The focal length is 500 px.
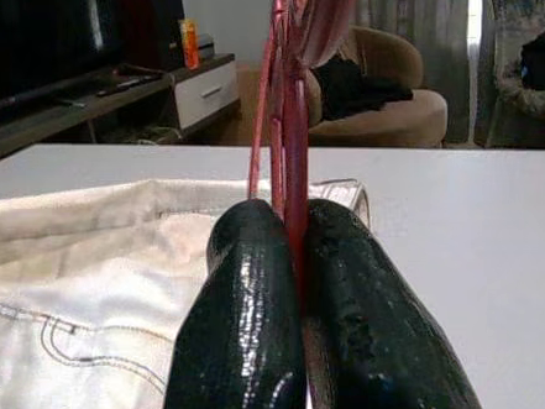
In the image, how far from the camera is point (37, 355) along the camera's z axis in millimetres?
249

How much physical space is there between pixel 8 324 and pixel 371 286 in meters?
0.265

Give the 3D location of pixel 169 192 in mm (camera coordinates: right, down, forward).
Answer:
(-91, -11, 436)

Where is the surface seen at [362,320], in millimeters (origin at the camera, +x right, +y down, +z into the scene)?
(11, 15, 65)

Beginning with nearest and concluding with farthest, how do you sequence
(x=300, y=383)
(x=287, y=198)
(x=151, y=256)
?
1. (x=300, y=383)
2. (x=287, y=198)
3. (x=151, y=256)

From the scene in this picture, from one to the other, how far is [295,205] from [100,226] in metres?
0.367

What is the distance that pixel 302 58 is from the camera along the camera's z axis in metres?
0.078

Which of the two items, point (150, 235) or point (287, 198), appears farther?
point (150, 235)

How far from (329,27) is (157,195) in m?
0.379

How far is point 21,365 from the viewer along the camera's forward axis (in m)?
0.245

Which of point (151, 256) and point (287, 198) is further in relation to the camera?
point (151, 256)

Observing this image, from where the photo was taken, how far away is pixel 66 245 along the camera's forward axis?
40.3cm

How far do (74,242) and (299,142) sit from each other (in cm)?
36.2

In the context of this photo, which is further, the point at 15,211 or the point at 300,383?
the point at 15,211

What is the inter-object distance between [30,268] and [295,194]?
35.1 cm

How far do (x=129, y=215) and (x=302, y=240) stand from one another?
36.6 cm

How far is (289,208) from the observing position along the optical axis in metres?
0.086

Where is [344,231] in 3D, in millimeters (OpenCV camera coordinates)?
(11, 4, 81)

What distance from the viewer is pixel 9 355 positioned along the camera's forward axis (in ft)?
0.828

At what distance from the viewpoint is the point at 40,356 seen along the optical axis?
24.9 centimetres

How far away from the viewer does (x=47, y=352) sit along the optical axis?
25.1 cm

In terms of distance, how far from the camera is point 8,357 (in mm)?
252

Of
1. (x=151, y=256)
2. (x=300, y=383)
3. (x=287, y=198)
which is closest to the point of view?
(x=300, y=383)
